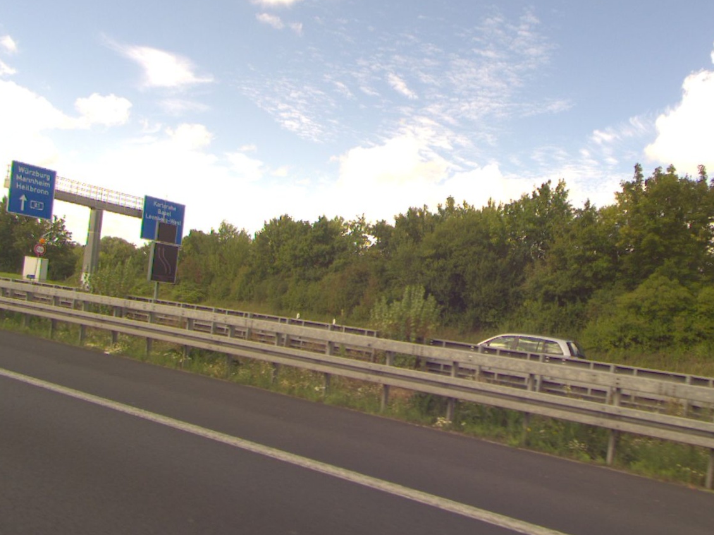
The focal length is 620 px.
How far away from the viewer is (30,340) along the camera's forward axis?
15.1m

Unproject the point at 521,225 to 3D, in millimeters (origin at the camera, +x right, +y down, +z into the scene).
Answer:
(11890, -2981, 44346)

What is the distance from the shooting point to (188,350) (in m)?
14.1

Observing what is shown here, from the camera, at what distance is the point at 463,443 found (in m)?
8.11

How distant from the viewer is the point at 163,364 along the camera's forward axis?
13683mm

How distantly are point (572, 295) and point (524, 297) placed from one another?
3621 mm

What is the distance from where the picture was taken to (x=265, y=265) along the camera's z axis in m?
73.7

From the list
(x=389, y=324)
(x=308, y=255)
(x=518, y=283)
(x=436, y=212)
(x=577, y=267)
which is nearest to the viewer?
(x=389, y=324)

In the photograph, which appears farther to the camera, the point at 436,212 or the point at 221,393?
the point at 436,212

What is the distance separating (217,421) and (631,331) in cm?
3283

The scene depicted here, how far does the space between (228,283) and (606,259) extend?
171 feet

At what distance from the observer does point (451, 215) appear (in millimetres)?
53993

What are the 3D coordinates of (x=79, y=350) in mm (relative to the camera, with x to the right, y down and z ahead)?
(-5913, 1759, 14139)

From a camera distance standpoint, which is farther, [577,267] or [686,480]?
[577,267]

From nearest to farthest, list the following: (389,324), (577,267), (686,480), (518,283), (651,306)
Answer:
(686,480) → (389,324) → (651,306) → (577,267) → (518,283)

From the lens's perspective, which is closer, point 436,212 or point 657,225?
point 657,225

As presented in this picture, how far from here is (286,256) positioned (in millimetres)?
69468

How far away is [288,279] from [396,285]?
18.5m

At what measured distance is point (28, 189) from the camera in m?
47.6

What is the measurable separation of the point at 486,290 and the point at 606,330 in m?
9.38

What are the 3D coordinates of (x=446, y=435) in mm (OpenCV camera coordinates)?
(1278, 2292, 8616)

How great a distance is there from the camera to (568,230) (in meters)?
41.8

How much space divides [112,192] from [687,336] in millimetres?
44347
